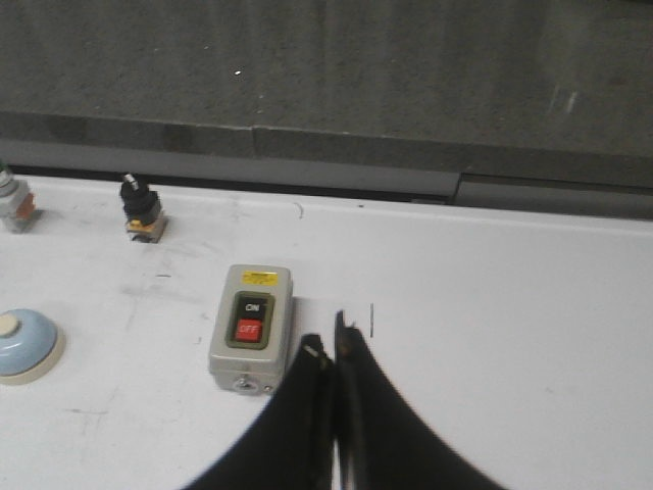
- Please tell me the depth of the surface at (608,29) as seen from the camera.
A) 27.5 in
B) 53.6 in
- A) 27.5 in
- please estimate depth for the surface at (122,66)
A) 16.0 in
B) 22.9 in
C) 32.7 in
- B) 22.9 in
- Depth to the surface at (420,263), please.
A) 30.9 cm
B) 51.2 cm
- B) 51.2 cm
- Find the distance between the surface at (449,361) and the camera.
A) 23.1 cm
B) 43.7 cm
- B) 43.7 cm
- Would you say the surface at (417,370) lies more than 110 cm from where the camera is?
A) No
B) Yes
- A) No
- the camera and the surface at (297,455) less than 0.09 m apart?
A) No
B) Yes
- B) Yes
